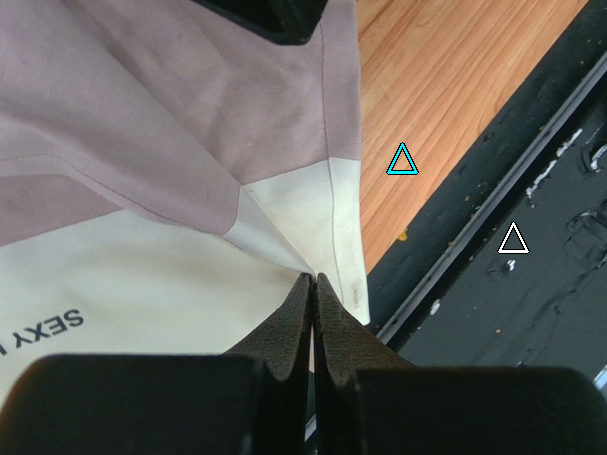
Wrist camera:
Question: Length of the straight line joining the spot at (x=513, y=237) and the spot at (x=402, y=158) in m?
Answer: Around 0.072 meters.

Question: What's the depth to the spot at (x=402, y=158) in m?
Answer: Around 0.175 meters.

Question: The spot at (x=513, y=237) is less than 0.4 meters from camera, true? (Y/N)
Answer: Y.

